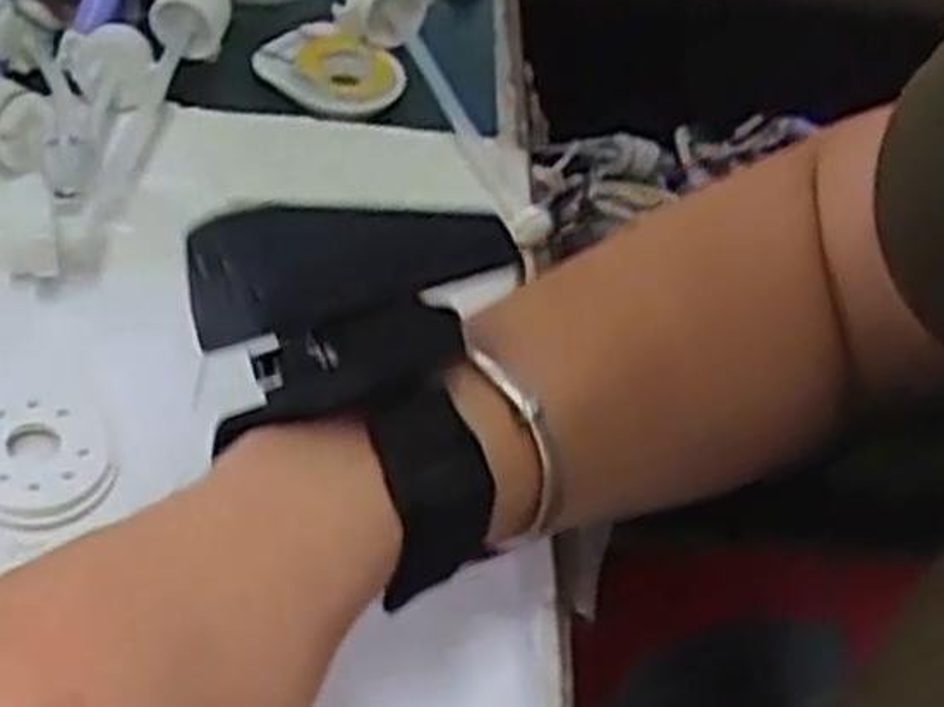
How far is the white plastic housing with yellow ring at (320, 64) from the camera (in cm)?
48.7
